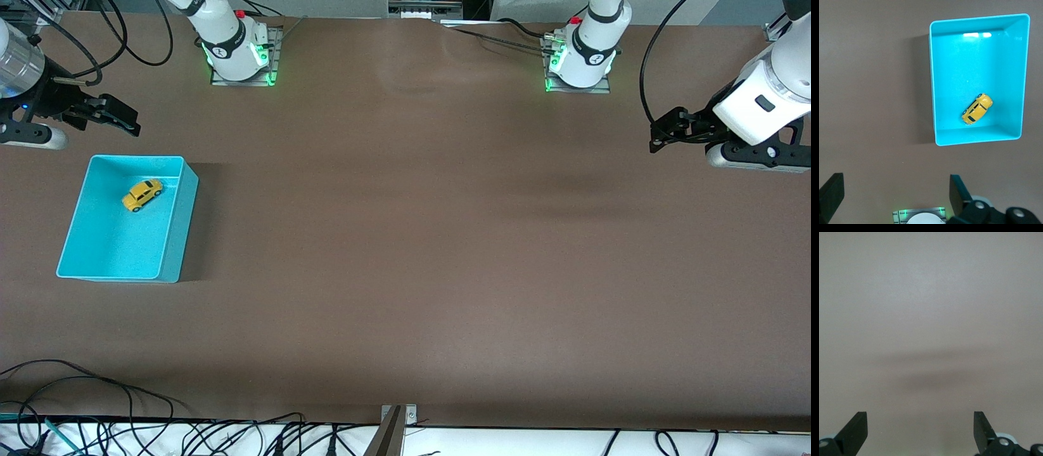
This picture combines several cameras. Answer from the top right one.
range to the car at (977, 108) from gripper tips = 43.8cm.
